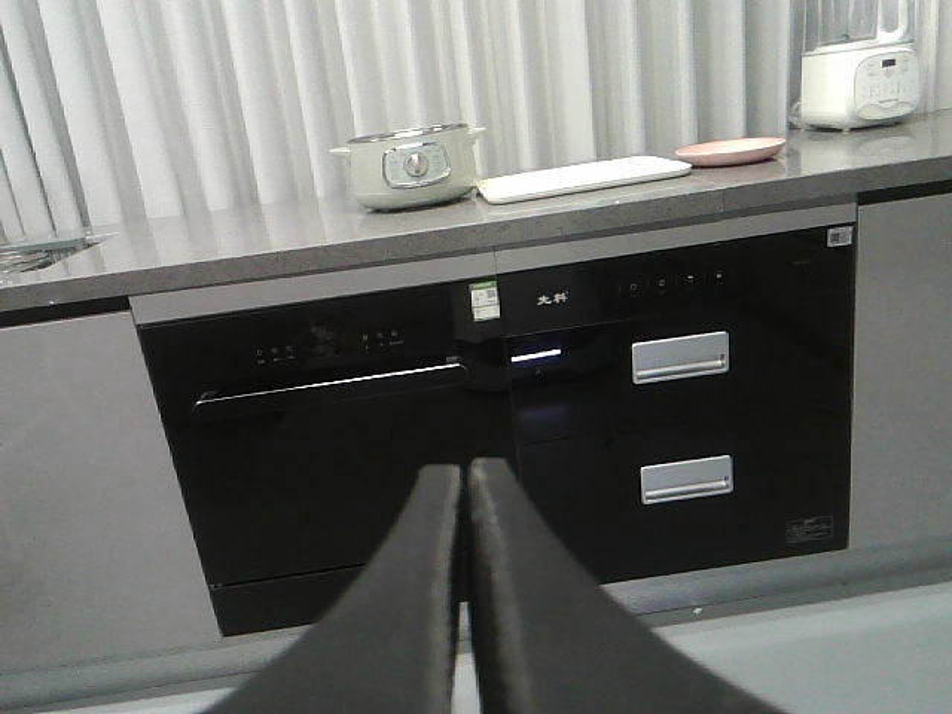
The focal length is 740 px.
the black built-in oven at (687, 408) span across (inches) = 22.8
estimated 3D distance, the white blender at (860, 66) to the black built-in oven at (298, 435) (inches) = 52.0
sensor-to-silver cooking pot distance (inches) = 51.5
